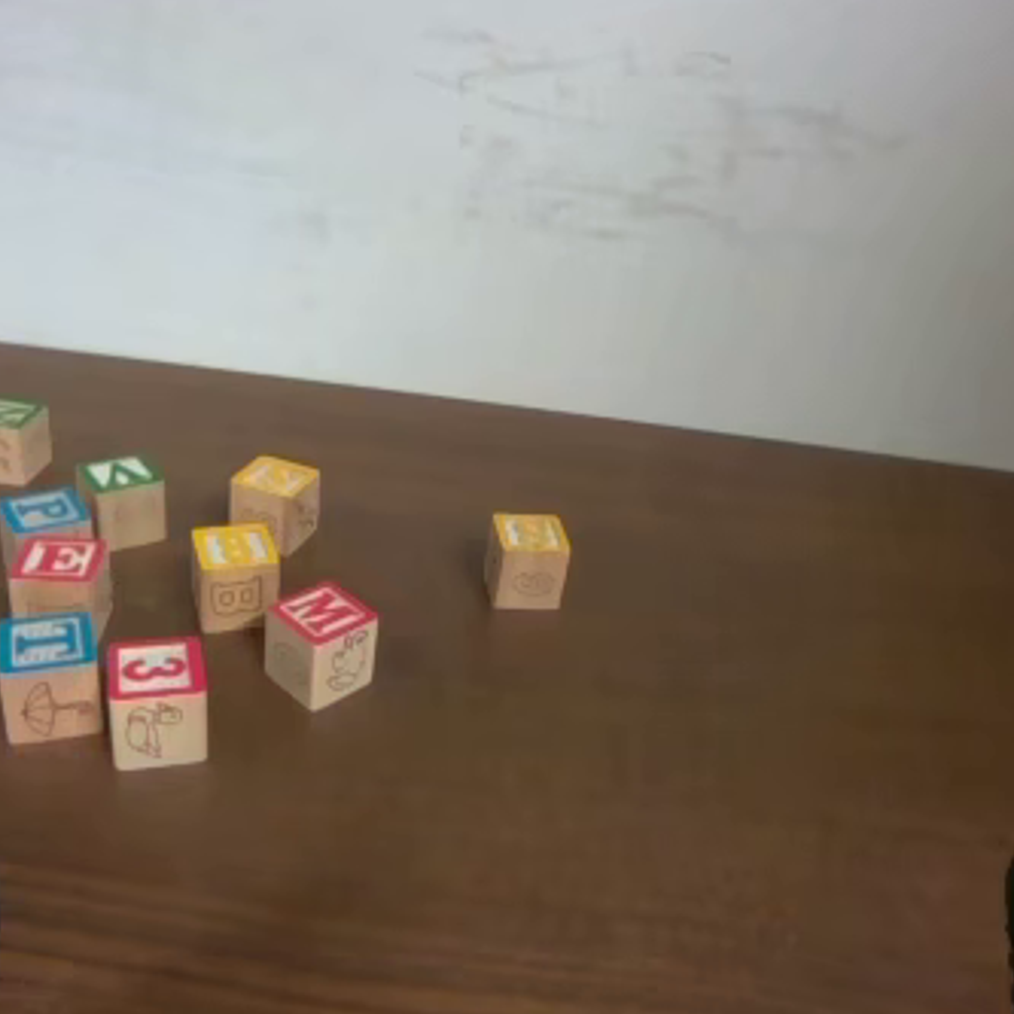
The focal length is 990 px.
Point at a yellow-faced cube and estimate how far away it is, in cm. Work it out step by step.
Pixel: (275, 485)
Edges: (234, 501), (318, 509)
Span in pixels = √((318 - 234)² + (509 - 501)²) = 84 px
Actual span ≈ 3.9 cm
Distance = focal length × actual span / span in pixels = 990 × 3.9 / 84 = 46.0 cm
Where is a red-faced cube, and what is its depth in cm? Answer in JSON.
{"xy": [59, 573], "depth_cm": 36.5}
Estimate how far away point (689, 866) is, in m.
0.321
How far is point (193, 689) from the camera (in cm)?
32.1
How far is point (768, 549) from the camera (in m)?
0.508
